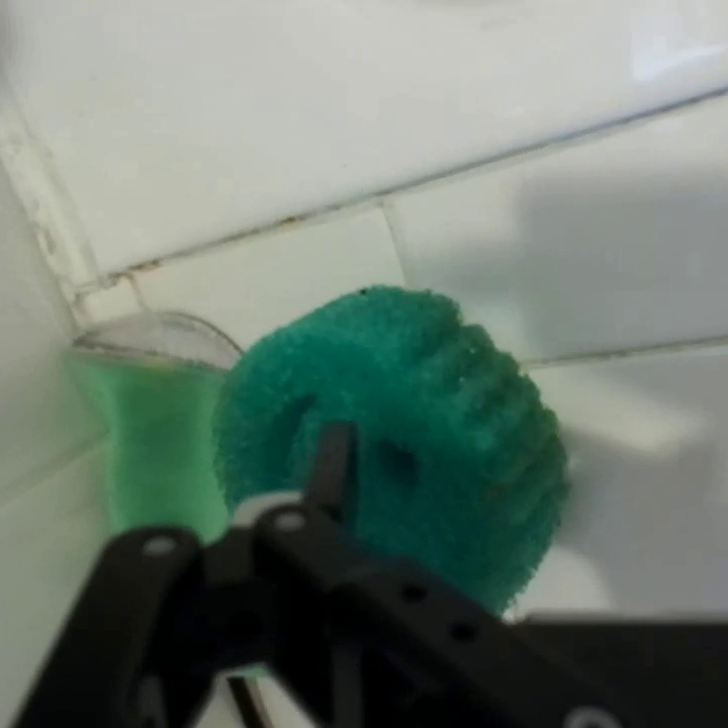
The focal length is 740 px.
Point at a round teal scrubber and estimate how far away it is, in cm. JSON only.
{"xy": [377, 362], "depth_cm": 17.1}
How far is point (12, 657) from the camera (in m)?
0.232
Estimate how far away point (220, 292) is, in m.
0.246
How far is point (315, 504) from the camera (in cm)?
12.4
